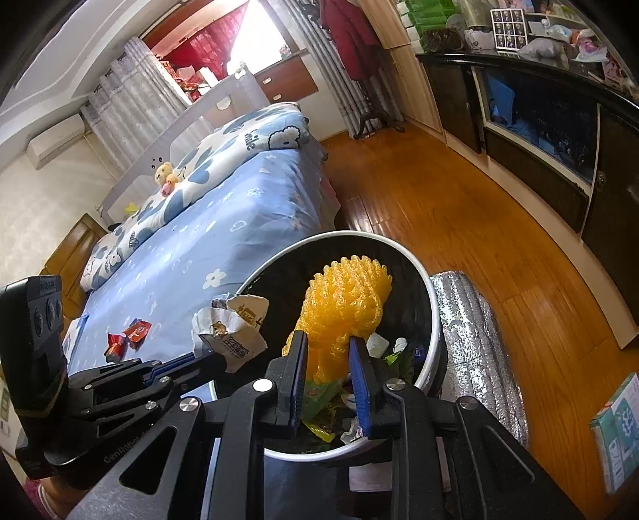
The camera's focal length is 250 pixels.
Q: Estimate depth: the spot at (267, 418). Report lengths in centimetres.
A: 6.6 centimetres
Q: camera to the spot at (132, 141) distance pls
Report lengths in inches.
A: 66.3 inches
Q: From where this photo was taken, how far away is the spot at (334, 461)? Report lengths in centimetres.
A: 12.1 centimetres
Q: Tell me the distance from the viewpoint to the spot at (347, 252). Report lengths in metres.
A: 0.228 metres
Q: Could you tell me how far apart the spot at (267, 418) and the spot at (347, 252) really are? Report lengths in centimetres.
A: 17.9 centimetres
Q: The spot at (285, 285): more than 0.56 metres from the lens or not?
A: nope
